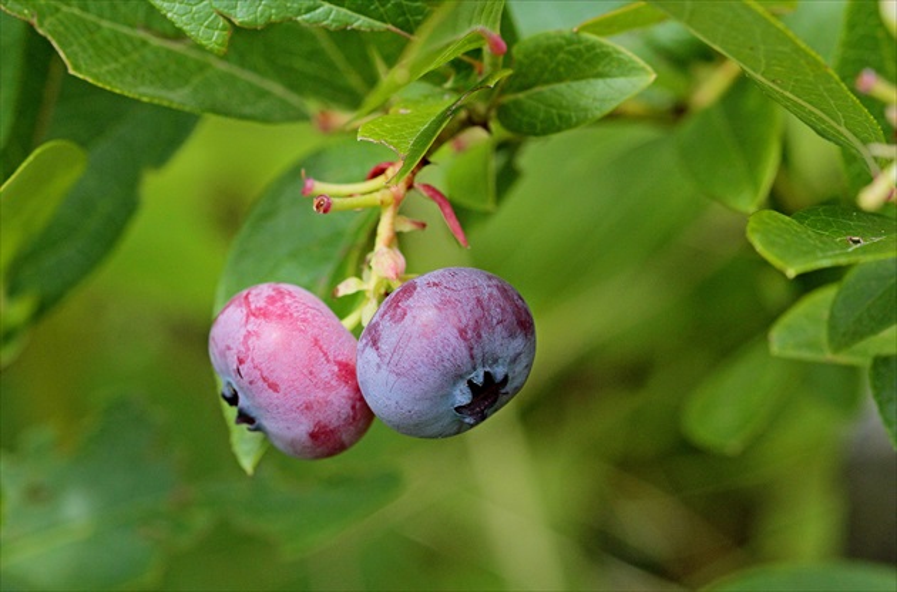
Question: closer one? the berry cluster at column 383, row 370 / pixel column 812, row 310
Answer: The berry cluster at column 383, row 370.

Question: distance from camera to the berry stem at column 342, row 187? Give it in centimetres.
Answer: 12.8 cm.

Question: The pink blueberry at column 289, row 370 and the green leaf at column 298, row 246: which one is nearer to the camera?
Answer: The pink blueberry.

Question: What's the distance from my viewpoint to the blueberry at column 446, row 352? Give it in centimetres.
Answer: 11.9 cm.

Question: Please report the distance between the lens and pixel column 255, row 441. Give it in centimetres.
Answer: 13.7 cm.

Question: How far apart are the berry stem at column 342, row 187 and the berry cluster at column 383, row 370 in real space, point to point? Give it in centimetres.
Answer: 1.7 cm.

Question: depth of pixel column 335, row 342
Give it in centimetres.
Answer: 12.7 cm.

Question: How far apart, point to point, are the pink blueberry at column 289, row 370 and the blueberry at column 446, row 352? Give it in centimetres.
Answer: 1.3 cm.

